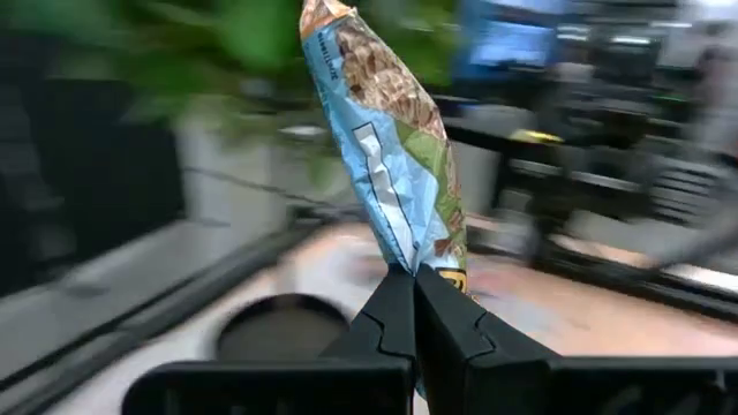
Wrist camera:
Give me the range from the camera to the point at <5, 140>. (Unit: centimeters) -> 62.0 centimeters
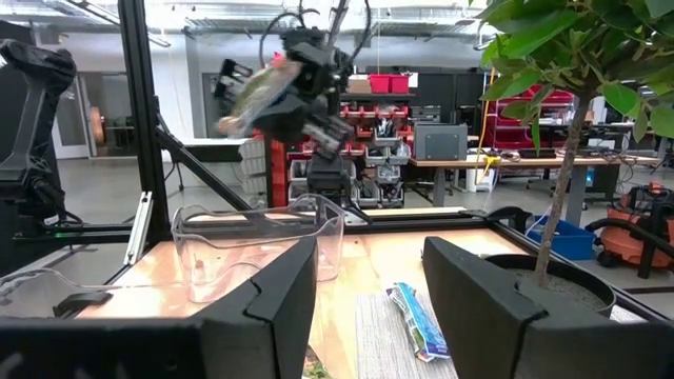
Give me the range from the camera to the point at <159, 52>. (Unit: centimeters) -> 434.0 centimeters
